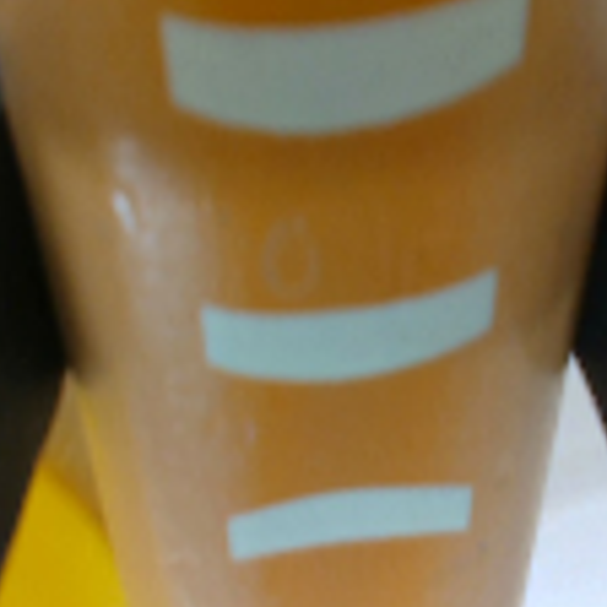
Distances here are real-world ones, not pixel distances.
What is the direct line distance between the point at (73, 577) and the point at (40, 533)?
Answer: 1.0 cm
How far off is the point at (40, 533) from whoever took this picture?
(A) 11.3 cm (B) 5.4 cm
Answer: A
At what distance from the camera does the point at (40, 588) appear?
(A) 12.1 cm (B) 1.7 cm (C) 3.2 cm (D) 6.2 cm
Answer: A
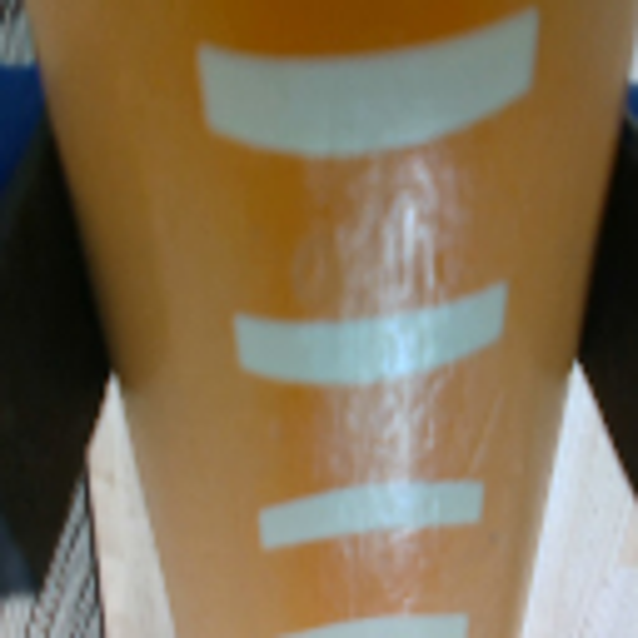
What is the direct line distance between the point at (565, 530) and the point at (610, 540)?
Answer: 3.2 cm
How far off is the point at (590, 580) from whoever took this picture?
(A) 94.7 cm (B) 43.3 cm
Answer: B
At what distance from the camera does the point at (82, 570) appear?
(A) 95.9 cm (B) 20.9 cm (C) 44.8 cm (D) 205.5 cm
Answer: C
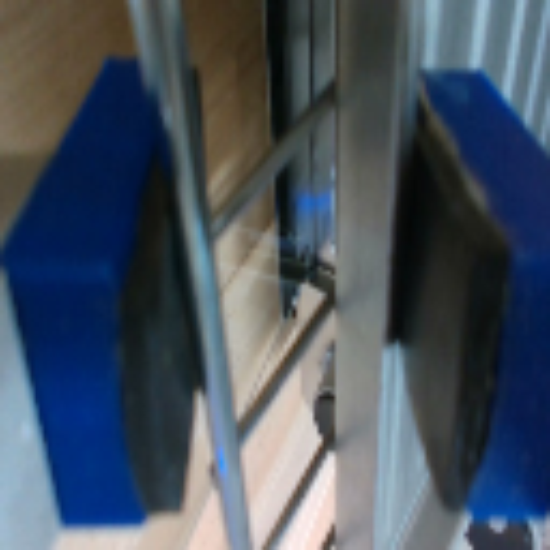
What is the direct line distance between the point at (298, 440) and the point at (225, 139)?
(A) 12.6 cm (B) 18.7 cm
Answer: B
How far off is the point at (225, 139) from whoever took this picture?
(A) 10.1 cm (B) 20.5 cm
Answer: B
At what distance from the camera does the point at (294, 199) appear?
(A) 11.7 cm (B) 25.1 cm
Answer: B
